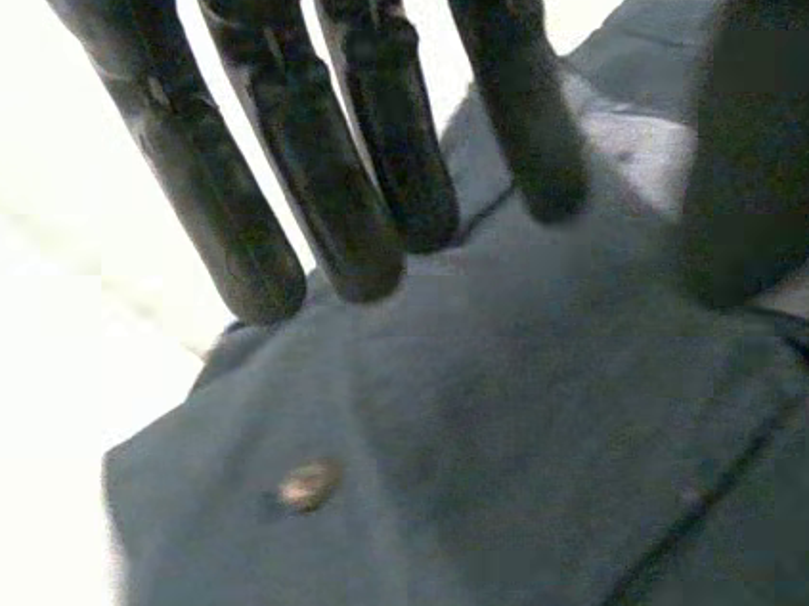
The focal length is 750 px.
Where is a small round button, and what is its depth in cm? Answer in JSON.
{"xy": [308, 484], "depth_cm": 19.8}
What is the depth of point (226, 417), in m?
0.239
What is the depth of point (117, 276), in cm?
49.3
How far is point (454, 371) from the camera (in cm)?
19.4
